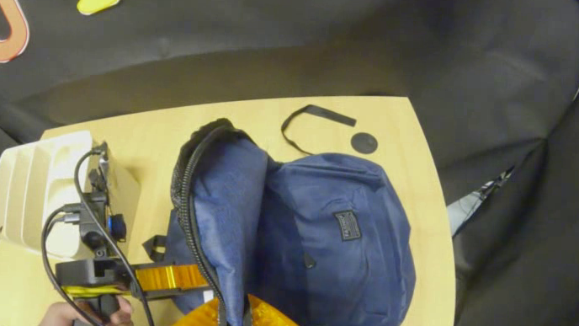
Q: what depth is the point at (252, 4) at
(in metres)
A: about 0.404 metres
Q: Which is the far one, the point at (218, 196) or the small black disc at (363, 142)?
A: the small black disc at (363, 142)
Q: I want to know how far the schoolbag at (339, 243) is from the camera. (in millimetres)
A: about 390 millimetres
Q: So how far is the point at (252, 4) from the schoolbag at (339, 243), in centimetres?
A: about 47.1 centimetres
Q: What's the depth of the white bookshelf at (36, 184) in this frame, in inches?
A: about 14.7 inches
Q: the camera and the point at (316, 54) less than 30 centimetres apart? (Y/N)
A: N
